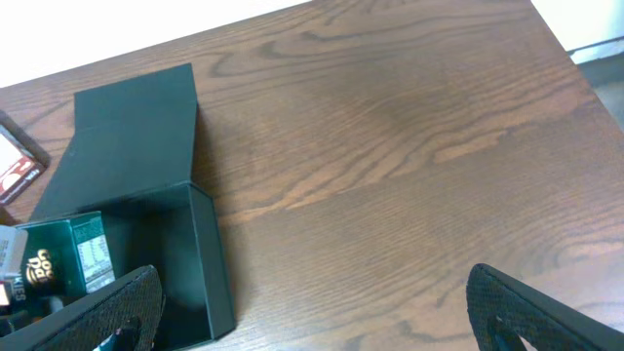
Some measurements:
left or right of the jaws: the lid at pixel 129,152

Left.

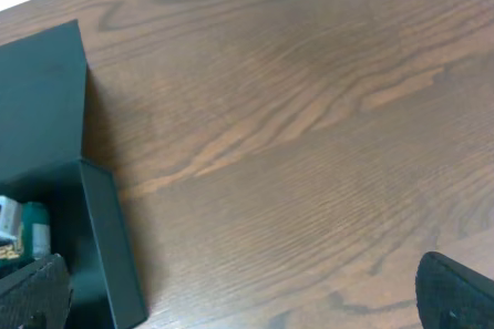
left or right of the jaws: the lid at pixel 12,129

Left.

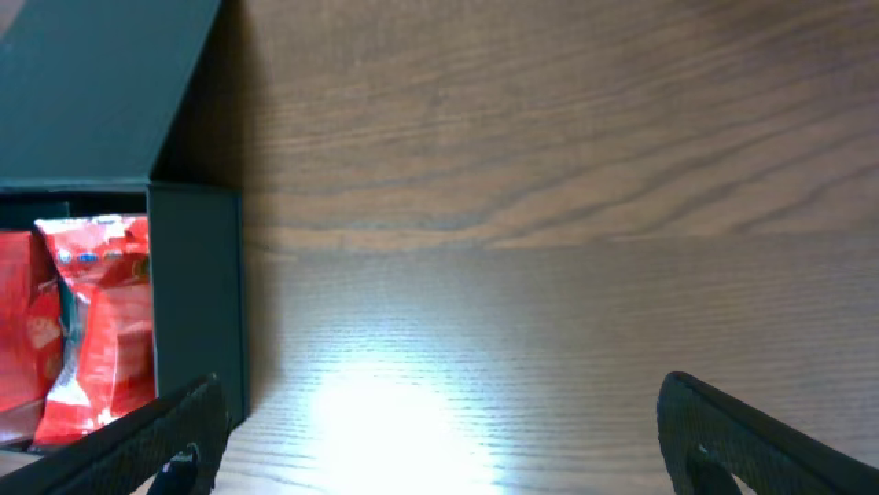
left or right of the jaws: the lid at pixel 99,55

Left.

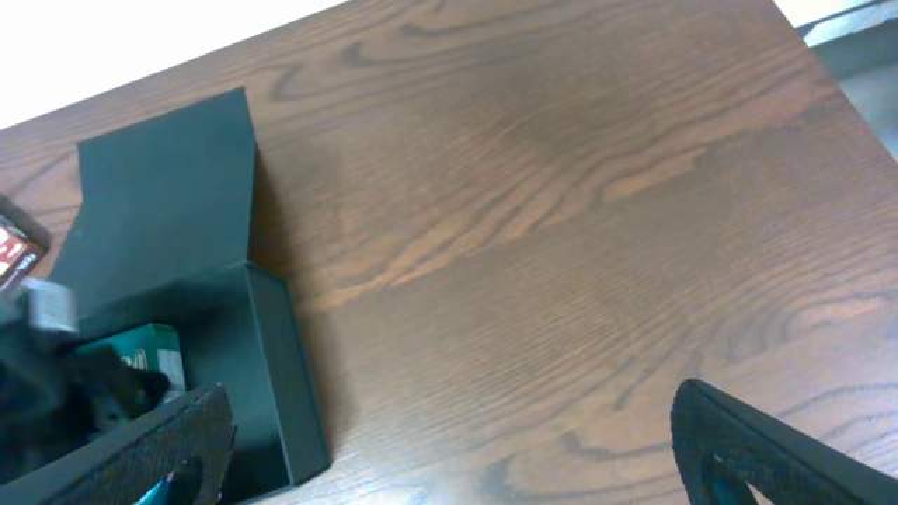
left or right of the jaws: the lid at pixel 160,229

Left.

